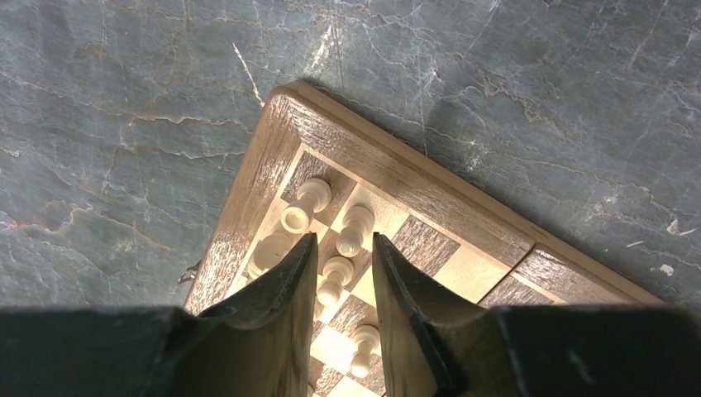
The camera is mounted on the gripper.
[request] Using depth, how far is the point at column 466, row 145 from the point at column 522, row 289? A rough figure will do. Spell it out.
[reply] eight centimetres
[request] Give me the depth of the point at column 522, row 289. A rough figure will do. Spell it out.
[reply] eighteen centimetres
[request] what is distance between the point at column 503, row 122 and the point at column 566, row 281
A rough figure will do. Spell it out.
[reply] eight centimetres
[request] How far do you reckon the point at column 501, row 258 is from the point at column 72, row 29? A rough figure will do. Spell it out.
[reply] twenty-six centimetres
